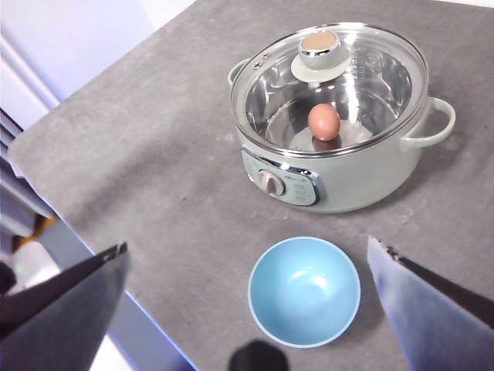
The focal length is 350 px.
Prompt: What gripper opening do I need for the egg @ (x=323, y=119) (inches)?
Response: 1.7

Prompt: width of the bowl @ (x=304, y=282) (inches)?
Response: 4.7

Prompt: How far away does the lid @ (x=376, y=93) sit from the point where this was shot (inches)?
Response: 19.1

